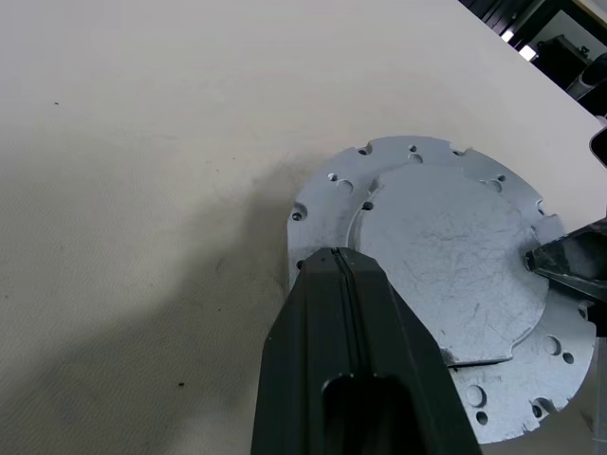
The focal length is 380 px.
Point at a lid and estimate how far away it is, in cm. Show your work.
Position in the image: (445, 257)
Endpoints: (324, 166), (584, 378)
Size in the image = √((584 - 324)² + (378 - 166)²) = 335 px
Physical size ≈ 9.8 cm
Depth = focal length × physical size / size in the image = 380 × 9.8 / 335 = 11.1 cm
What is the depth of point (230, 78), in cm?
17.7
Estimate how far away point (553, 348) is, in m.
0.106
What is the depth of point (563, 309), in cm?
11.1
